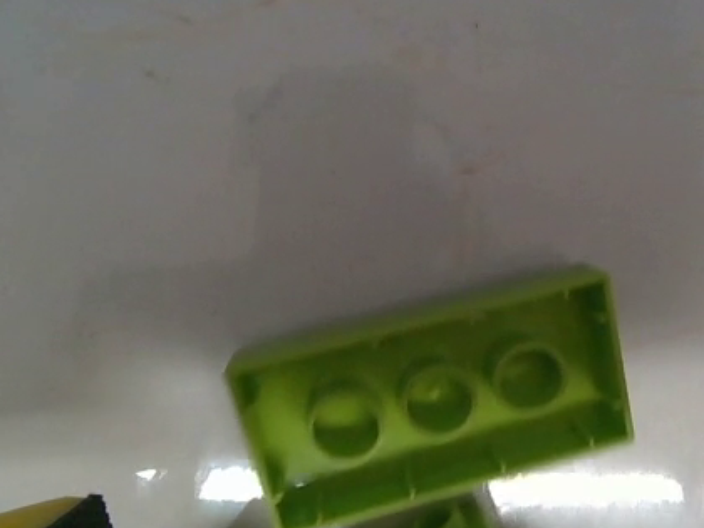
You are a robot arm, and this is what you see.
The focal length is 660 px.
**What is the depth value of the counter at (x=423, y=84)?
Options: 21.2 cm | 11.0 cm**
11.0 cm

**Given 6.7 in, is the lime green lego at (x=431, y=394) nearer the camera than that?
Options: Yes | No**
Yes

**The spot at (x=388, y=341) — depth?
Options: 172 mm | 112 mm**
112 mm

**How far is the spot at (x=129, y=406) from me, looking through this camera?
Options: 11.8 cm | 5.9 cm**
11.8 cm

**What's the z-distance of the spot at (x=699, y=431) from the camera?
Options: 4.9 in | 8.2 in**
4.9 in

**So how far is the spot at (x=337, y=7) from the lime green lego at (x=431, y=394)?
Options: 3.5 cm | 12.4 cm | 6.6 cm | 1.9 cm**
6.6 cm

